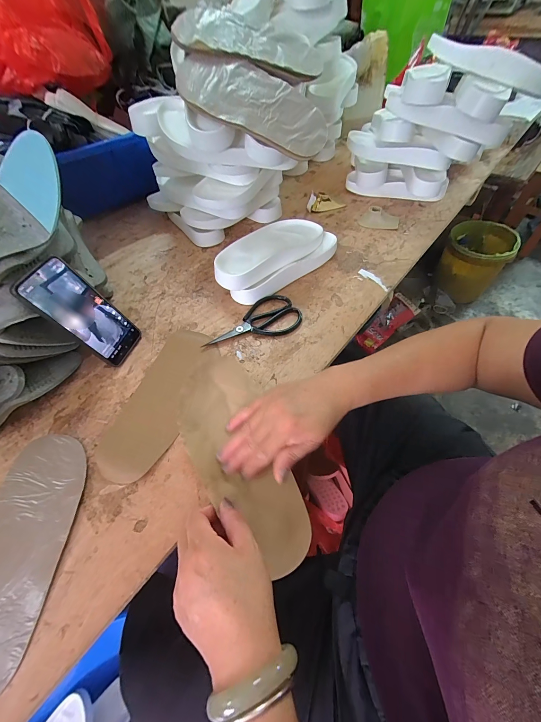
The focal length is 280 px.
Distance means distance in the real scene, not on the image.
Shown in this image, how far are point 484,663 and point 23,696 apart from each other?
37.6 centimetres

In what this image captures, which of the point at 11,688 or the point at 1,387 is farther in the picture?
the point at 1,387

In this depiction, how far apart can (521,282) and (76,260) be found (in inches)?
76.24

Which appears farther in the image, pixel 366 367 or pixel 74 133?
pixel 74 133

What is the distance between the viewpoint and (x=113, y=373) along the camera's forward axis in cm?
44.6

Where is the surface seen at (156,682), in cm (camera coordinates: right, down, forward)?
(-15.8, 44.6, 38.6)

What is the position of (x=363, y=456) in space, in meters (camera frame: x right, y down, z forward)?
(0.184, 0.189, 0.550)

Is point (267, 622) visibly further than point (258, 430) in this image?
No

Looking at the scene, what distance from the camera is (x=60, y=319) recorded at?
38.0 cm

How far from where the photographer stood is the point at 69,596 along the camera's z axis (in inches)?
11.30

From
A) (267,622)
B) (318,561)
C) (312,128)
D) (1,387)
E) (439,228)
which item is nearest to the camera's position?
(267,622)

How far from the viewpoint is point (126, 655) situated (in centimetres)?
39.5

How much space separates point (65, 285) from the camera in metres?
0.388

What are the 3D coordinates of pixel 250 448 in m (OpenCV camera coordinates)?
(-0.023, 0.098, 0.312)

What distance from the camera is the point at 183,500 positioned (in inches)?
12.99

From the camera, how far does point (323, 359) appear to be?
43.1cm

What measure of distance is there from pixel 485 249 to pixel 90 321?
1.713 meters

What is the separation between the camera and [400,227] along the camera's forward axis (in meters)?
0.617

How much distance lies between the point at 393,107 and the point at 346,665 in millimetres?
908

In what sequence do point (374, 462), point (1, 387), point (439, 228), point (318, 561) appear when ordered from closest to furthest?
point (1, 387)
point (318, 561)
point (374, 462)
point (439, 228)

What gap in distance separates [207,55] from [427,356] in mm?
564

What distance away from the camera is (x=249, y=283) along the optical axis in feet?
1.598

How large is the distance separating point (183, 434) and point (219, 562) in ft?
0.459
